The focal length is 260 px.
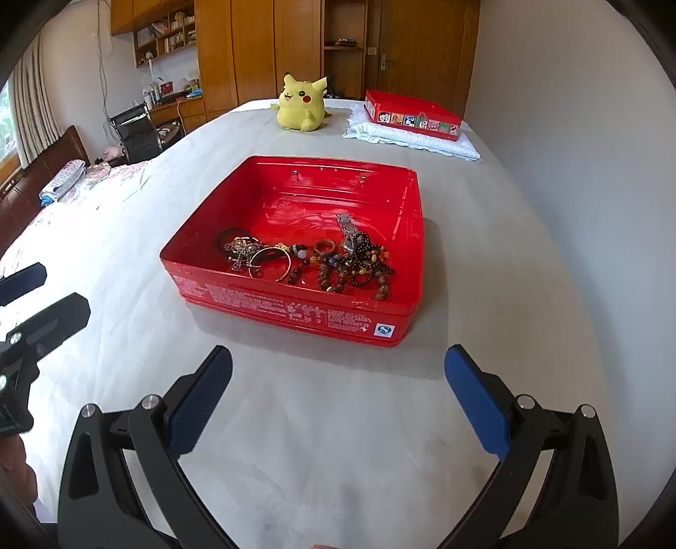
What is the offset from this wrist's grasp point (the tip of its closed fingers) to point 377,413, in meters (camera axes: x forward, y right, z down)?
(0.060, 0.030, 0.075)

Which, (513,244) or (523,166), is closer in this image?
(513,244)

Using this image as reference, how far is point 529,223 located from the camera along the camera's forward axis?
0.384 m

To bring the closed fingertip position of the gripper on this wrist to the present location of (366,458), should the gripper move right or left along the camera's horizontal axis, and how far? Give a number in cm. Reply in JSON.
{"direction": "right", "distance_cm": 2.0}

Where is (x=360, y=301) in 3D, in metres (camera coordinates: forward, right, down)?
(0.185, 0.015, 0.018)

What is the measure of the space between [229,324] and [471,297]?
10.36 inches

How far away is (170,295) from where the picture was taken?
25.6cm

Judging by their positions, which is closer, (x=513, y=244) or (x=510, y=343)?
(x=510, y=343)

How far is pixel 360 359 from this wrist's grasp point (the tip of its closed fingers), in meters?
0.101

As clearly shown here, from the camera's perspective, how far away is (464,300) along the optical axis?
26.5 cm

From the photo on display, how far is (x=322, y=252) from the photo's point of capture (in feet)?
0.971

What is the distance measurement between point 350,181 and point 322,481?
0.356 m

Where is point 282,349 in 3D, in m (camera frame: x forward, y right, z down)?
(0.225, -0.052, 0.066)

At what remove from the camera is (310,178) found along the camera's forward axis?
1.185 ft

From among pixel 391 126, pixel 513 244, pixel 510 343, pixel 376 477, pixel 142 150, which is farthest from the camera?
pixel 142 150

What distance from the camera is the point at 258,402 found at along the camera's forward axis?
19.1 cm

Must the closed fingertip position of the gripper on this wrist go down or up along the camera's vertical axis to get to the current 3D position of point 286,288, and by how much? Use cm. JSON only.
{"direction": "up", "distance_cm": 2.8}

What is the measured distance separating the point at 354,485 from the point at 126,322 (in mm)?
295

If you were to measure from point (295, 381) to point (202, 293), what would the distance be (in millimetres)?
124

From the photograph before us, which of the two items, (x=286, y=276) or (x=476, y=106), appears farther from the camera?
(x=476, y=106)

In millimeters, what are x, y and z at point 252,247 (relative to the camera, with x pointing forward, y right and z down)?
(292, -102, -35)

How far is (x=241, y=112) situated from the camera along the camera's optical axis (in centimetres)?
79.3

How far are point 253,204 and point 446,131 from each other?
54.1 centimetres

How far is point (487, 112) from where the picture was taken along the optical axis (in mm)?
1507

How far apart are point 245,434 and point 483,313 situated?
10.46 inches

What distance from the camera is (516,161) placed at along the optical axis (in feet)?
3.901

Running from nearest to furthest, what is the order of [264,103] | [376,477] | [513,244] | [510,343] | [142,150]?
[376,477]
[510,343]
[513,244]
[264,103]
[142,150]
